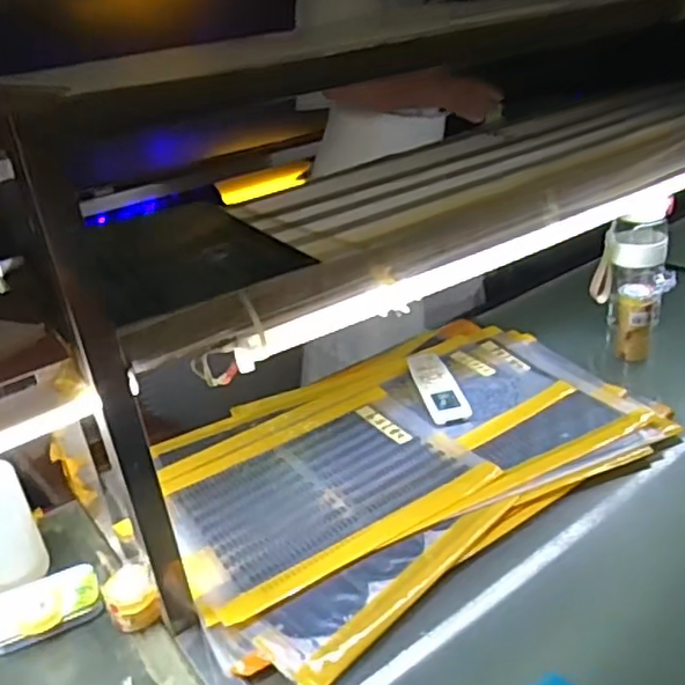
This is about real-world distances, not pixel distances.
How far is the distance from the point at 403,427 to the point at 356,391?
0.349 ft

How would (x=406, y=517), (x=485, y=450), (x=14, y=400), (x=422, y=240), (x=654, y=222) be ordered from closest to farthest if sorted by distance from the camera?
(x=14, y=400) → (x=422, y=240) → (x=406, y=517) → (x=485, y=450) → (x=654, y=222)

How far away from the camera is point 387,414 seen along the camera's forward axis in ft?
3.283

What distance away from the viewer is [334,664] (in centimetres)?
66.7

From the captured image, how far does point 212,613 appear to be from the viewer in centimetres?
72.4

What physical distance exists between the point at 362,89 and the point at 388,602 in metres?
1.043

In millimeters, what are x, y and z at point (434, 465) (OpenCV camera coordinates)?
(115, 154, 899)

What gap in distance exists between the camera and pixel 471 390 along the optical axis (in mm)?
1043

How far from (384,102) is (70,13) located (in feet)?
4.000

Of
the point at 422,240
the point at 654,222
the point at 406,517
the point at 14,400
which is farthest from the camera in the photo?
the point at 654,222

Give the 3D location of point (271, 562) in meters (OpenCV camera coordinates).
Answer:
(-0.077, 0.240, 0.783)

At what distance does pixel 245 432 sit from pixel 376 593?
1.124 feet

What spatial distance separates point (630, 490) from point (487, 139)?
0.543m

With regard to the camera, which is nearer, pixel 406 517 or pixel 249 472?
pixel 406 517

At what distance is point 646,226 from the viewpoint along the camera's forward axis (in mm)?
1059

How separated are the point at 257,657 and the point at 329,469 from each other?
0.274m

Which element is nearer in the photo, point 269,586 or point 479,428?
point 269,586

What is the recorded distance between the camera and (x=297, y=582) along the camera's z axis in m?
0.740

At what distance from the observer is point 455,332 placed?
3.893 ft

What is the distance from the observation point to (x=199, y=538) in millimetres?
826

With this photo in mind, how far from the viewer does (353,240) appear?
739 mm

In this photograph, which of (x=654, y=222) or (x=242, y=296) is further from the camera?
(x=654, y=222)

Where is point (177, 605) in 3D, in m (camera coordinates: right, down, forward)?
(-0.158, 0.253, 0.691)
